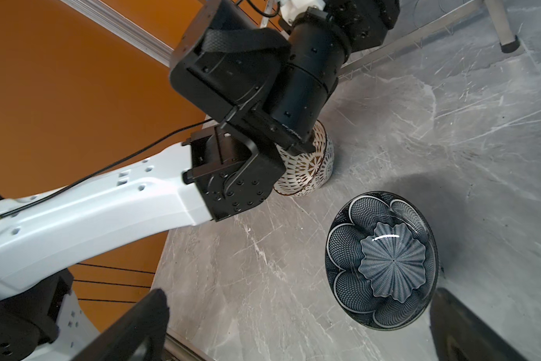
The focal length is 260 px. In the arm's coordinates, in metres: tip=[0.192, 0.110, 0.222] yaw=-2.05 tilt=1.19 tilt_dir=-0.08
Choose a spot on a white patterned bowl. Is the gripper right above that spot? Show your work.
White patterned bowl: pixel (305, 167)
Spot straight below the gripper: (472, 322)
Gap right in the image: about -0.164 m
Gap up in the image: about 0.193 m
Image right, in the arm's axes = (cos(yaw), sin(yaw)) = (cos(-2.05), sin(-2.05)) = (-0.461, -0.887)
Image up, in the arm's axes = (-sin(yaw), cos(yaw)) = (0.887, -0.461)
Move = gap right * image right + gap up * image up = -0.164 * (-0.461, -0.887) + 0.193 * (0.887, -0.461) = (0.247, 0.056) m
Target = tip + move = (0.192, 0.110) + (0.247, 0.056) = (0.439, 0.166) m
Length of the move = sqrt(0.247^2 + 0.056^2) = 0.253 m
Lined up (within 0.02 m)? 0.253 >= 0.02, so no
